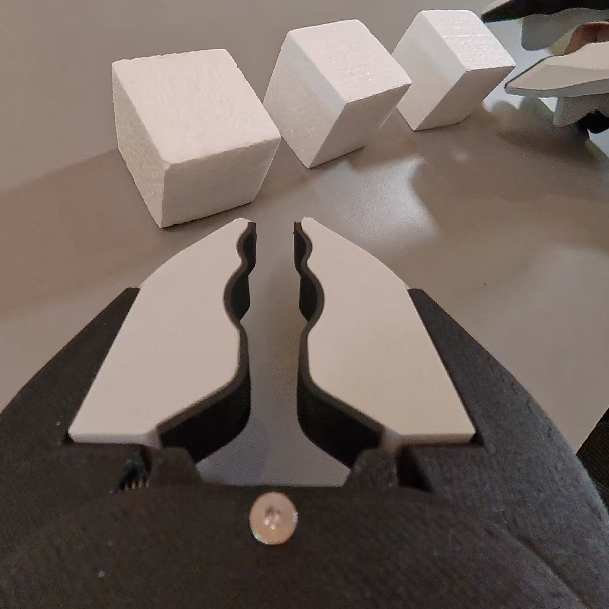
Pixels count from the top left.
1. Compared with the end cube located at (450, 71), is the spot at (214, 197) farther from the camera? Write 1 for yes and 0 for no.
0
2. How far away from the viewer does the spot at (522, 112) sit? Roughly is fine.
I'd say 12 inches.
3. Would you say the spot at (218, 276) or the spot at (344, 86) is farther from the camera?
The spot at (344, 86).
